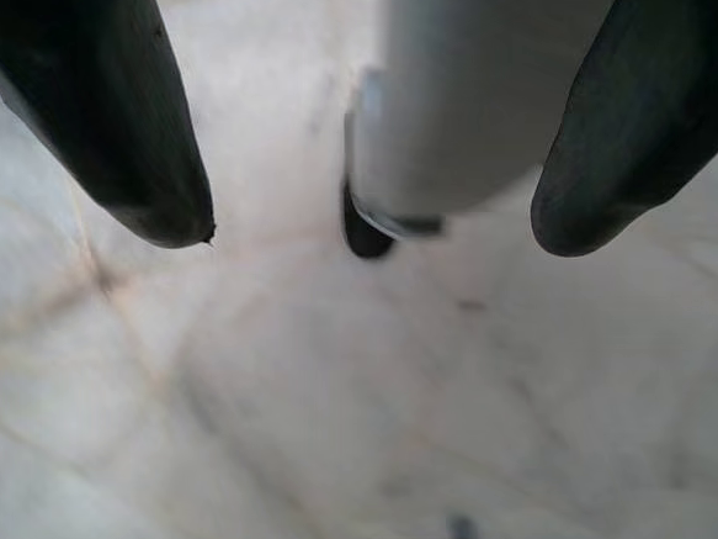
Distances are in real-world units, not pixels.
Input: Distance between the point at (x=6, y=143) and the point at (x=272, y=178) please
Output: I'd say 31.0 cm.
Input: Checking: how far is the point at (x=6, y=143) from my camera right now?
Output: The camera is 57.6 cm from the point at (x=6, y=143).
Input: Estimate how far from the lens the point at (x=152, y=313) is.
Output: I'd estimate 58.9 cm.
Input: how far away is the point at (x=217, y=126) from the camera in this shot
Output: 59.0 cm, roughly.
